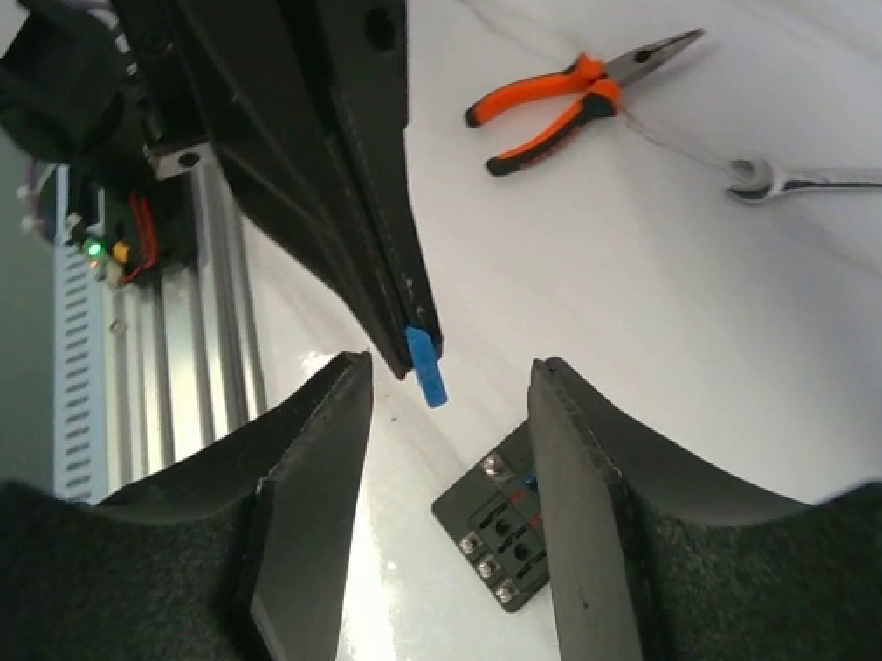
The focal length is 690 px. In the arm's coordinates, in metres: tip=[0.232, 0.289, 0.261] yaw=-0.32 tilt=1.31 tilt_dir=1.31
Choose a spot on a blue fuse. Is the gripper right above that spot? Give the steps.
Blue fuse: pixel (420, 347)
Where the gripper would land: (560, 506)
Gap right in the image ≈ -0.008 m
Gap up in the image ≈ 0.010 m
Image right, in the arm's axes = (cos(yaw), sin(yaw)) = (cos(-0.32), sin(-0.32)) = (0.949, -0.315)
Image up, in the arm's axes = (-sin(yaw), cos(yaw)) = (0.315, 0.949)
Move = gap right × image right + gap up × image up = -0.008 × (0.949, -0.315) + 0.010 × (0.315, 0.949) = (-0.004, 0.012) m
Target = tip + move = (0.232, 0.289) + (-0.004, 0.012) = (0.228, 0.301) m
Distance to move = √((-0.004)² + 0.012²) = 0.013 m
Lined up (within 0.02 m)? 0.013 < 0.02, so yes
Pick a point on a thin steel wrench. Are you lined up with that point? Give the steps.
Thin steel wrench: pixel (762, 180)
Where the gripper would land: (560, 506)
Gap right in the image ≈ 0.132 m
Gap up in the image ≈ 0.177 m
Image right, in the arm's axes = (cos(yaw), sin(yaw)) = (cos(-0.32), sin(-0.32)) = (0.949, -0.315)
Image up, in the arm's axes = (-sin(yaw), cos(yaw)) = (0.315, 0.949)
Move = gap right × image right + gap up × image up = 0.132 × (0.949, -0.315) + 0.177 × (0.315, 0.949) = (0.181, 0.126) m
Target = tip + move = (0.232, 0.289) + (0.181, 0.126) = (0.413, 0.415) m
Distance to move = √(0.181² + 0.126²) = 0.221 m
Lined up (within 0.02 m)? 0.221 ≥ 0.02, so no
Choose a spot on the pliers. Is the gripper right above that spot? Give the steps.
Pliers: pixel (603, 81)
Where the gripper would land: (560, 506)
Gap right in the image ≈ 0.047 m
Gap up in the image ≈ 0.255 m
Image right, in the arm's axes = (cos(yaw), sin(yaw)) = (cos(-0.32), sin(-0.32)) = (0.949, -0.315)
Image up, in the arm's axes = (-sin(yaw), cos(yaw)) = (0.315, 0.949)
Move = gap right × image right + gap up × image up = 0.047 × (0.949, -0.315) + 0.255 × (0.315, 0.949) = (0.125, 0.227) m
Target = tip + move = (0.232, 0.289) + (0.125, 0.227) = (0.357, 0.516) m
Distance to move = √(0.125² + 0.227²) = 0.259 m
Lined up (within 0.02 m)? 0.259 ≥ 0.02, so no
